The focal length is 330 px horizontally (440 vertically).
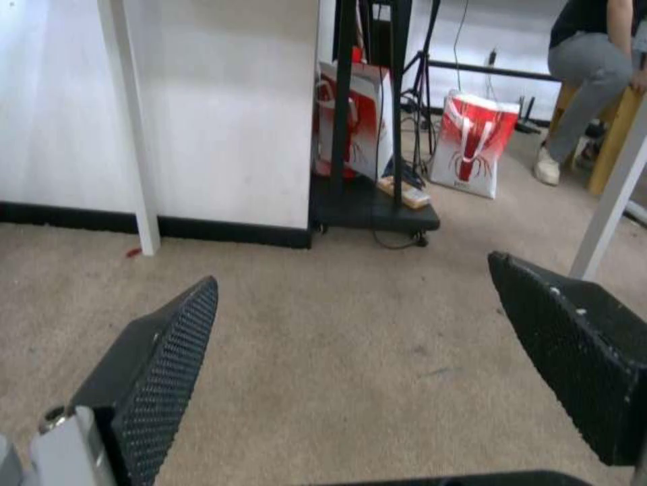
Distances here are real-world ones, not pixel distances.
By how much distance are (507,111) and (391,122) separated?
633mm

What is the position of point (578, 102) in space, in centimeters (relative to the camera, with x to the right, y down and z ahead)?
(123.1, -54.0, 157.4)

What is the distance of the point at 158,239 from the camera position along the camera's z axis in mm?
907

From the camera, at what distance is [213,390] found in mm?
592

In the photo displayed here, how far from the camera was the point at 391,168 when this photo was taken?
3.884ft

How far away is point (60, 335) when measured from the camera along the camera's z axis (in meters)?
0.656

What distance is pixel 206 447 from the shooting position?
0.511m

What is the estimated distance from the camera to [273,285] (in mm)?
841

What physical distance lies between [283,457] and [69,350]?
0.460 m

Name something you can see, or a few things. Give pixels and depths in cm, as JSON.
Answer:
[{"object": "dark wheeled stand", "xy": [374, 209], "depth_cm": 105.0}]

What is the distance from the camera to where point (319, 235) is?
3.435 feet

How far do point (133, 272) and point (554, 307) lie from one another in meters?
0.923

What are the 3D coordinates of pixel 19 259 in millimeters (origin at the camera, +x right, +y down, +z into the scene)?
(-780, 17, 822)

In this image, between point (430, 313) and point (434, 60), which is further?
point (434, 60)

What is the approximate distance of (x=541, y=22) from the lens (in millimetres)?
2613

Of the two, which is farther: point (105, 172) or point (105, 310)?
point (105, 172)

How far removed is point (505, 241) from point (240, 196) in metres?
0.915

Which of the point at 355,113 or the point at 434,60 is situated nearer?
the point at 355,113
